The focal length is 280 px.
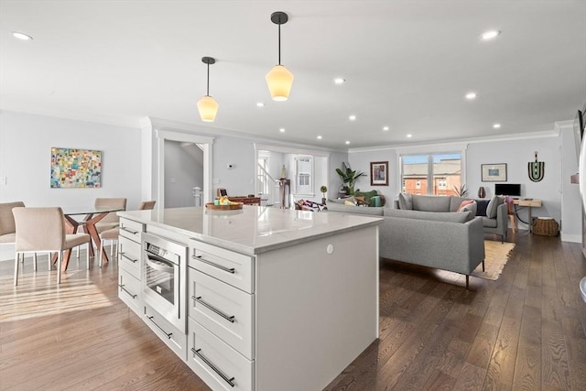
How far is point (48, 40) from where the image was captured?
2.37 meters

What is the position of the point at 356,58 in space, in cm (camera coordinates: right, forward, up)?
(62, 273, 134)

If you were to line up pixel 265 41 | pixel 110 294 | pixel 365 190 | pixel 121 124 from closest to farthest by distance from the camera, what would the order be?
pixel 265 41, pixel 110 294, pixel 121 124, pixel 365 190

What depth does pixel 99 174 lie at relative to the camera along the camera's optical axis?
16.6 feet

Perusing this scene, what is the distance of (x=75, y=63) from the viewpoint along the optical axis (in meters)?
2.84

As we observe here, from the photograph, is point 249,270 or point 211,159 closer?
point 249,270

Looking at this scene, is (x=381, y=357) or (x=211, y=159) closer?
(x=381, y=357)

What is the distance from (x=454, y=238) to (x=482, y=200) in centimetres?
368

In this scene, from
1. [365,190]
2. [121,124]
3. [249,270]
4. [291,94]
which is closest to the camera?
[249,270]

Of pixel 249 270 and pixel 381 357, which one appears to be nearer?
pixel 249 270

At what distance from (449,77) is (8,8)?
3990 mm

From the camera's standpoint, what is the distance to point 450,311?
2518mm

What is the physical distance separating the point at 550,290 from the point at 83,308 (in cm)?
469

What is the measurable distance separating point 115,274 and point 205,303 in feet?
9.04

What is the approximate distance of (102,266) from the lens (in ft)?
12.7

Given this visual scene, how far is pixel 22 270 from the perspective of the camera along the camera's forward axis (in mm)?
3674

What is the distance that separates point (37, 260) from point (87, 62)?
126 inches

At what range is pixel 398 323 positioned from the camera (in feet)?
7.61

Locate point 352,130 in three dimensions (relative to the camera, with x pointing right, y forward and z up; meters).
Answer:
(1.40, 6.52, 1.52)

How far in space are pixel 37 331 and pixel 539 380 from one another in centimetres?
349

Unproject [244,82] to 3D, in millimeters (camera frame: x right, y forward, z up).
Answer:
(-581, 3377, 1362)

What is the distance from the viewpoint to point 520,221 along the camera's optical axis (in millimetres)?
6855

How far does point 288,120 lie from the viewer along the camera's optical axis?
5.42 metres
